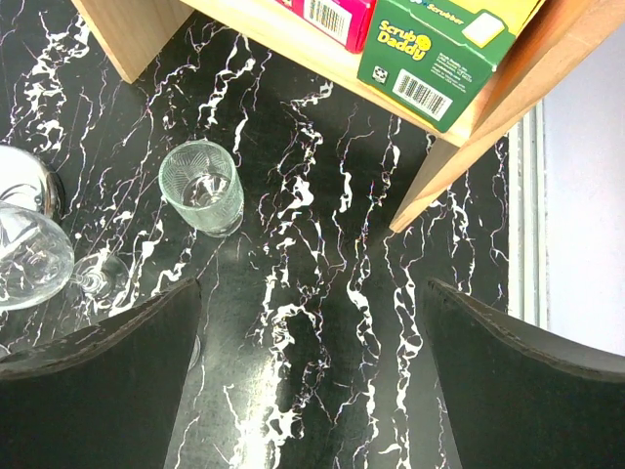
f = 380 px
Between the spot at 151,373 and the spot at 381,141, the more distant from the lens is the spot at 381,141.
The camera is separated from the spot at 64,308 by 41.1 centimeters.
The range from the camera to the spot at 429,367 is 42.4 centimeters.
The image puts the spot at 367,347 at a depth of 42.4 centimeters.
